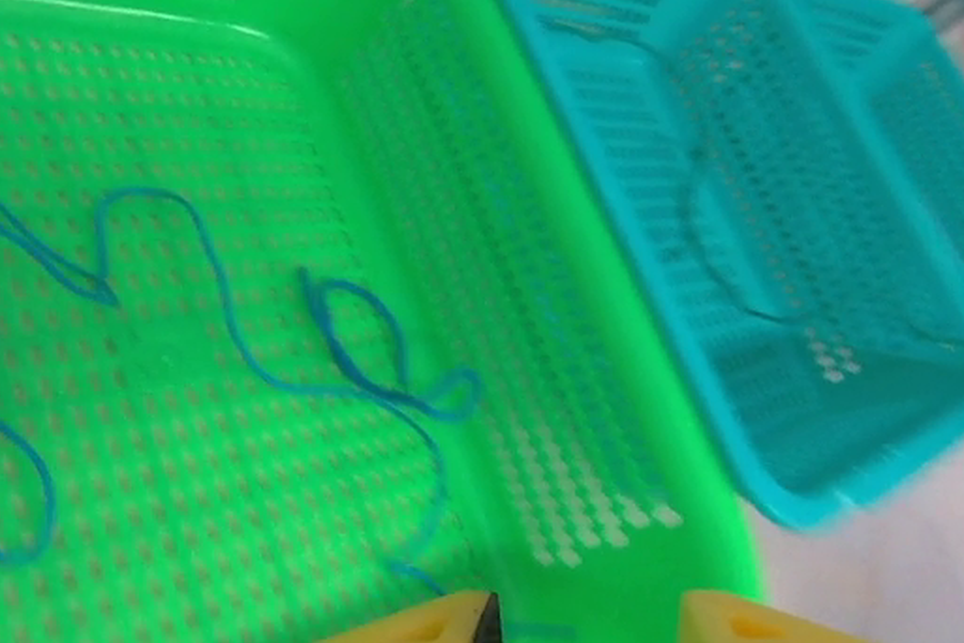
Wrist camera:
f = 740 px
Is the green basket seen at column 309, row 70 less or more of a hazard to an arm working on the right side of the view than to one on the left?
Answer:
Less.
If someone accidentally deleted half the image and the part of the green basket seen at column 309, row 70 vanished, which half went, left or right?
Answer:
Left.
